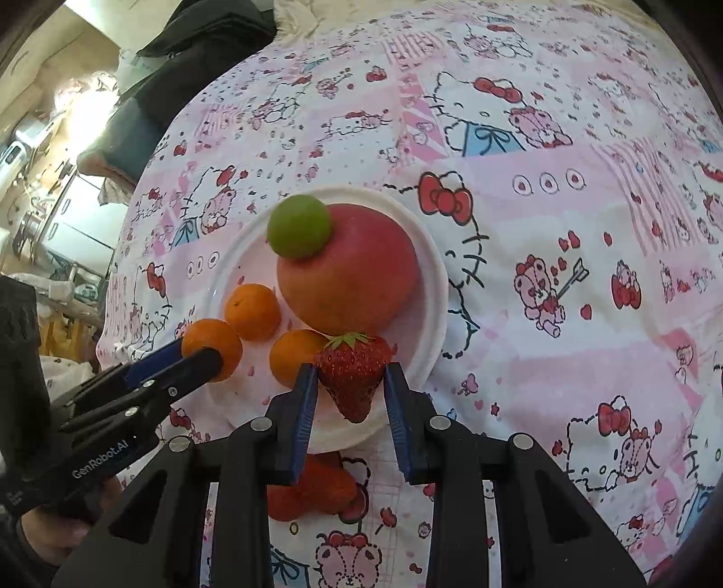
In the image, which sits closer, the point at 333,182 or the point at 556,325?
the point at 556,325

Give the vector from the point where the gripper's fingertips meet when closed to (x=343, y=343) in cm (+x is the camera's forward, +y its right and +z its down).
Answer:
(-0.5, -0.4, -1.7)

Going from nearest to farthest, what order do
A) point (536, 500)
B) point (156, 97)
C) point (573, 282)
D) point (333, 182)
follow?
point (536, 500)
point (573, 282)
point (333, 182)
point (156, 97)

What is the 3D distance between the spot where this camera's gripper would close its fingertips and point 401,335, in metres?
0.051

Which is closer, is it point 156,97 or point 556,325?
point 556,325

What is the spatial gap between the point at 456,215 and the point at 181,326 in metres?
0.281

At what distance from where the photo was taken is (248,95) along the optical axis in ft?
1.235

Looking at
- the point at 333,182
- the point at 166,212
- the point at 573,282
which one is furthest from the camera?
the point at 166,212

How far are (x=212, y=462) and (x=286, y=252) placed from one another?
9.8 centimetres

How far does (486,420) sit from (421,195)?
0.152m

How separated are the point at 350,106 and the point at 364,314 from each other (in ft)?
0.830

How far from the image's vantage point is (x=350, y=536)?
0.424 feet

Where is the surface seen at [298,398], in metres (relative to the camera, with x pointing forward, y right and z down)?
(0.090, -0.018, 0.033)

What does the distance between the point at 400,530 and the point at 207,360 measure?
0.502 feet

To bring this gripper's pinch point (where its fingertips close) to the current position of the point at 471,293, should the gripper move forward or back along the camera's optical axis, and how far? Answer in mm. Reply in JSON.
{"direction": "forward", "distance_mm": 30}

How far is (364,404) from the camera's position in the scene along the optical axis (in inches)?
4.77

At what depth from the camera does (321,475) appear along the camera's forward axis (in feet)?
0.442

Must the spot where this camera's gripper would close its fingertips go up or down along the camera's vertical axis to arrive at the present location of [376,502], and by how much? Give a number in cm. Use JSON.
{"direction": "down", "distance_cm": 8.6}

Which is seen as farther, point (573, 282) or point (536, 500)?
point (573, 282)

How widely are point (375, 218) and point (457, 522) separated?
5.43 inches

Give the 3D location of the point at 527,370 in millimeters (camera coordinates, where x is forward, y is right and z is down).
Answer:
(126, 96, 38)

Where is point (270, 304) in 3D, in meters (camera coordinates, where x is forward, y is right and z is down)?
(0.200, -0.058, 0.003)

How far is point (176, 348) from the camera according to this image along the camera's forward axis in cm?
16.6

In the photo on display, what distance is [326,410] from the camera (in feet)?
0.556

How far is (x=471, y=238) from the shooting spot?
0.534ft

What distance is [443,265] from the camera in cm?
15.7

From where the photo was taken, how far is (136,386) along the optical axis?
0.457 ft
